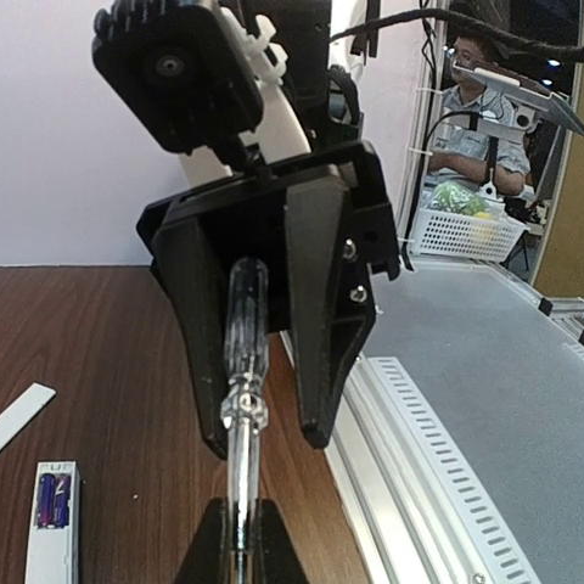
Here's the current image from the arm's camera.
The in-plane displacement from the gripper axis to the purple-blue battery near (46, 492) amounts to 13 centimetres to the left and 13 centimetres down.
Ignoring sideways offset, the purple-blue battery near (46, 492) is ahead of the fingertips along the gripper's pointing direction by 10 centimetres.
